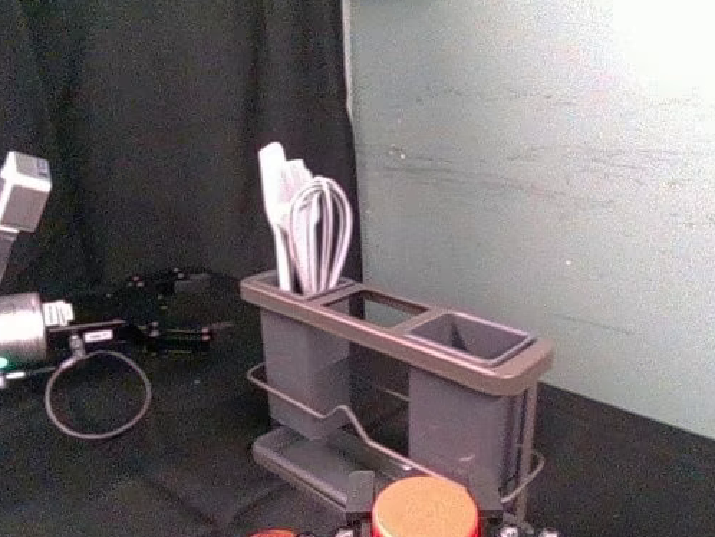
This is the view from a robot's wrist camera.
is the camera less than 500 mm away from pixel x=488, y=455 yes
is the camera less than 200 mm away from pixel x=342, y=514 no
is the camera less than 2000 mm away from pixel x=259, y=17 yes
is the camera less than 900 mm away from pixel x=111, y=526 yes
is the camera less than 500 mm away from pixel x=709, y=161 no
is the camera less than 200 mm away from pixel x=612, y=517 no
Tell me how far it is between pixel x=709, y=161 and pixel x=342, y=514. roughly 615 mm
